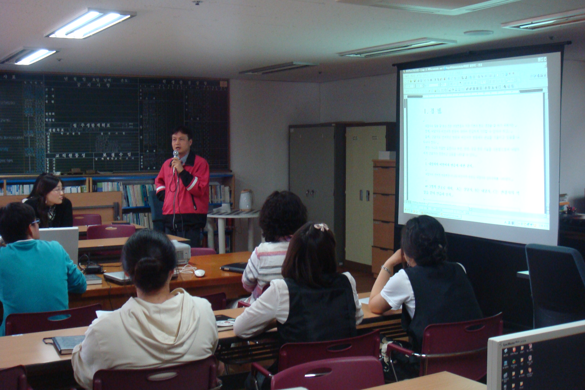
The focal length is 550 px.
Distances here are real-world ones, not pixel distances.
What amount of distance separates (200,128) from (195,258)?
395cm

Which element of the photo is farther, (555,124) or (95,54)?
(95,54)

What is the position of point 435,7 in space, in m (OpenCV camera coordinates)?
(0.91, -1.19, 3.53)

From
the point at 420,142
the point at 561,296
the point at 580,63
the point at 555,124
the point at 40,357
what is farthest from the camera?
the point at 580,63

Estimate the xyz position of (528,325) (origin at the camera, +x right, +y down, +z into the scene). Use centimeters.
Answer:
(211, 117, 495)

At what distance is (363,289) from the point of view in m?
6.48

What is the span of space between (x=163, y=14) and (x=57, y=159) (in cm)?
393

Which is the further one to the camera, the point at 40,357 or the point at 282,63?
the point at 282,63

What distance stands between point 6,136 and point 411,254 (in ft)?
19.3

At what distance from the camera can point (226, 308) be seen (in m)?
3.77

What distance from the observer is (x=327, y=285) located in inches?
93.7

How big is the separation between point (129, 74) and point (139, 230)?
18.5 feet

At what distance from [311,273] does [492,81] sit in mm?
2850

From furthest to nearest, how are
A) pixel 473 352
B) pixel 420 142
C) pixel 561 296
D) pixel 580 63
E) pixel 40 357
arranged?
pixel 580 63 > pixel 420 142 > pixel 561 296 > pixel 473 352 > pixel 40 357

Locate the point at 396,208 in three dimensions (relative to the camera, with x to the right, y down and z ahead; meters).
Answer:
(0.99, 0.13, 5.32)

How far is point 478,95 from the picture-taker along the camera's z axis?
177 inches

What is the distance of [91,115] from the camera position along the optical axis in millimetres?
7227

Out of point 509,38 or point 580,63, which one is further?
point 580,63

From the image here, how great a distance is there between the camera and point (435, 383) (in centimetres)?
180

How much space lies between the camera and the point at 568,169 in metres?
6.46

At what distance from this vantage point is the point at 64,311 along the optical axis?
9.11 feet

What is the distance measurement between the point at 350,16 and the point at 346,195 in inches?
156

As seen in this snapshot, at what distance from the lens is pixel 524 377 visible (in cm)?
100
